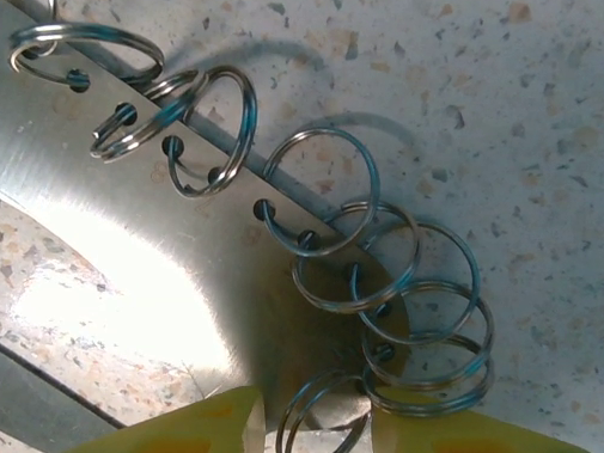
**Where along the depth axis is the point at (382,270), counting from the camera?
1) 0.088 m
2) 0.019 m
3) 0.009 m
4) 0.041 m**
1

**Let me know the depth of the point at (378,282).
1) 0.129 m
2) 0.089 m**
2

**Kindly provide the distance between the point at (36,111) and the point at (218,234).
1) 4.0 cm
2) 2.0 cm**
1

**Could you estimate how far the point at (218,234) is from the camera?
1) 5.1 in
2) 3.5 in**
2

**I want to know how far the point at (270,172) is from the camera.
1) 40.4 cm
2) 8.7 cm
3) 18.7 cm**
2

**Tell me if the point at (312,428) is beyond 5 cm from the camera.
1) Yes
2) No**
1

